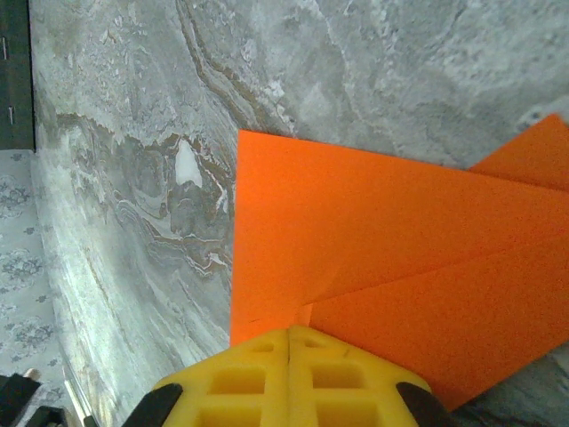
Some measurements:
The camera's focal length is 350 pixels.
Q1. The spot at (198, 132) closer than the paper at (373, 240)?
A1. No

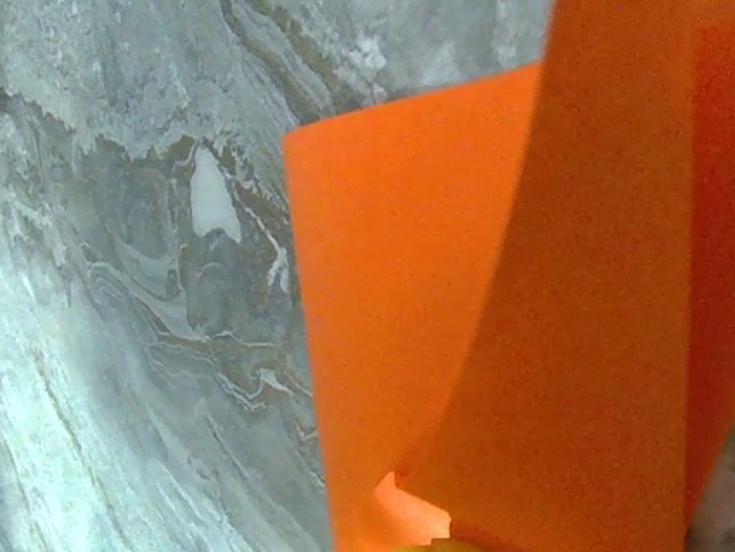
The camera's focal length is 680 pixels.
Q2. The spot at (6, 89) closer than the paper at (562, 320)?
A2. No

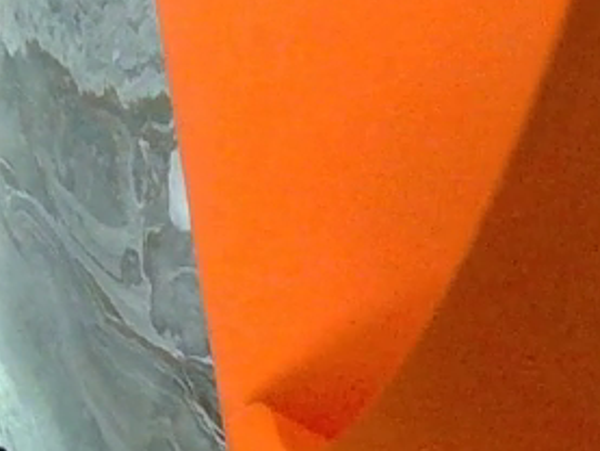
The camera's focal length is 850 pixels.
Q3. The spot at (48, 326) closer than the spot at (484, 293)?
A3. No

